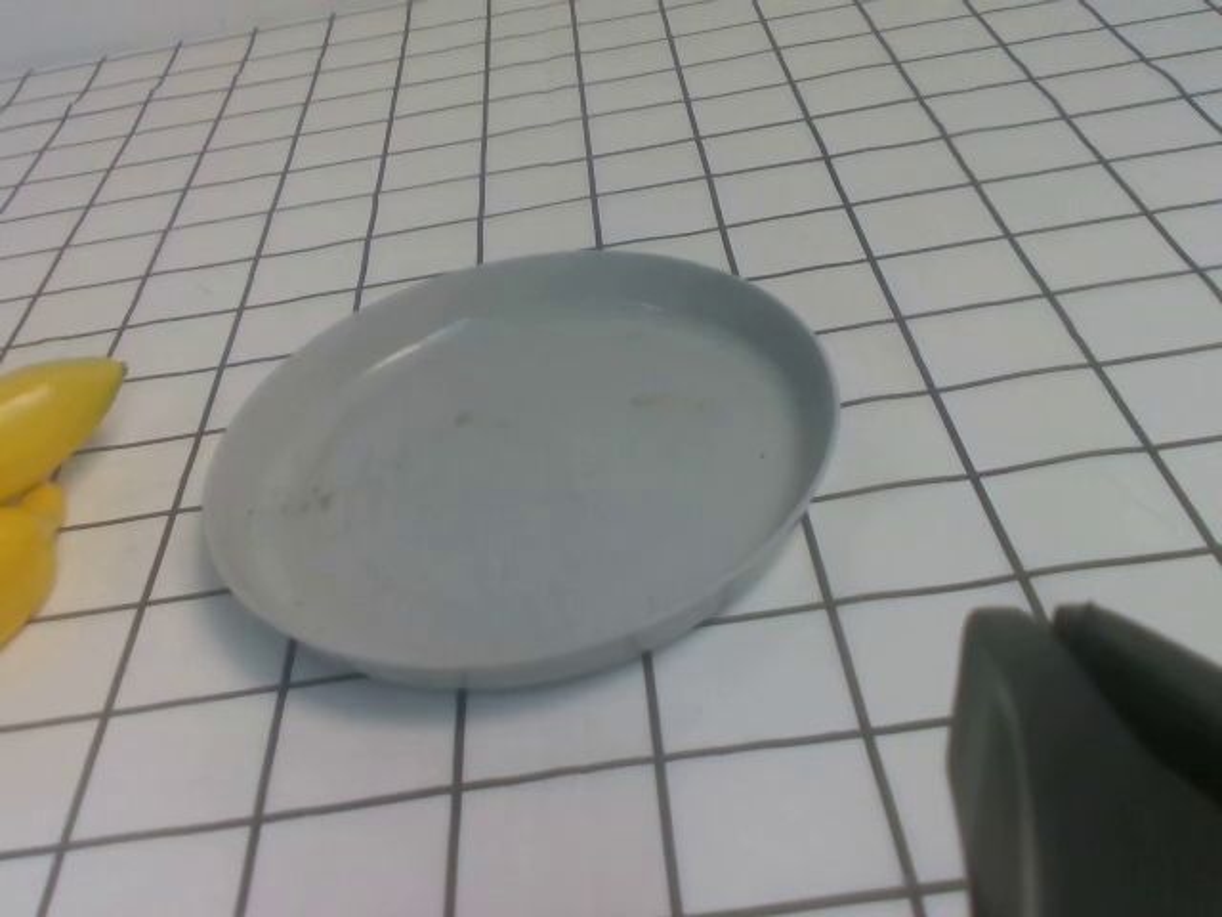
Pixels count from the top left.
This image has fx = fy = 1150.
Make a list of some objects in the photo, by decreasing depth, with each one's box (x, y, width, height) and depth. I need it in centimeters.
- yellow toy fruit: [0, 357, 126, 145], 36.6 cm
- gray plate: [204, 252, 634, 436], 35.7 cm

